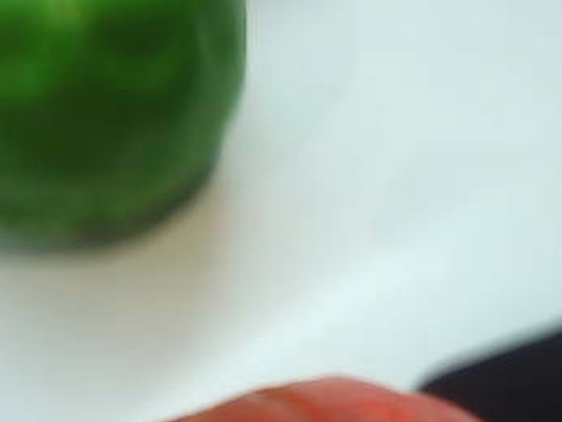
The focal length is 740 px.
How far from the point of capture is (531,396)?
0.158 m

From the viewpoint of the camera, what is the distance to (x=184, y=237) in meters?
0.175

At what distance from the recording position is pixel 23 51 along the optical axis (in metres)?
0.115

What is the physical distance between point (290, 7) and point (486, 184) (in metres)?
0.074

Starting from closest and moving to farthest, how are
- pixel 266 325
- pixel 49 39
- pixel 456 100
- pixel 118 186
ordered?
pixel 49 39 → pixel 118 186 → pixel 266 325 → pixel 456 100

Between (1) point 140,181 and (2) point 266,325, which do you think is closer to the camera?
(1) point 140,181

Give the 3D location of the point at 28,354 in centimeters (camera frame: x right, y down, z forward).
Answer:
(-5.1, 3.0, 15.6)

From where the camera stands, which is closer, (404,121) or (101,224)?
(101,224)

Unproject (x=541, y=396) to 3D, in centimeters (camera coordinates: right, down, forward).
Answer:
(5.8, 4.2, 15.9)

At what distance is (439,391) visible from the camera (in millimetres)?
156

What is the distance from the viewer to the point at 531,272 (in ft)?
0.601

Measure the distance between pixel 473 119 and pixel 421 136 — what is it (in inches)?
0.69

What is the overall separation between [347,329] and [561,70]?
0.363 feet

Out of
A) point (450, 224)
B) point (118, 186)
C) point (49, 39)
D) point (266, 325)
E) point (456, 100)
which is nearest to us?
point (49, 39)

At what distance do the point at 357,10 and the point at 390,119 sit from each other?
3.8cm

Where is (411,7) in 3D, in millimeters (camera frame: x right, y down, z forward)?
(39, -60, 222)

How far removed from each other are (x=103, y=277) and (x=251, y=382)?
0.131 feet

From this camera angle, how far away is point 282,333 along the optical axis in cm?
16.6

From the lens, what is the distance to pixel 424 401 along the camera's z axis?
0.498 feet

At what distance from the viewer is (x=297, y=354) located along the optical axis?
6.46 inches

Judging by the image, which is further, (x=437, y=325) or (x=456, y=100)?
(x=456, y=100)

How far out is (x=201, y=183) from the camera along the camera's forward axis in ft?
0.599

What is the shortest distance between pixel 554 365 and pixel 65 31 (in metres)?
0.122
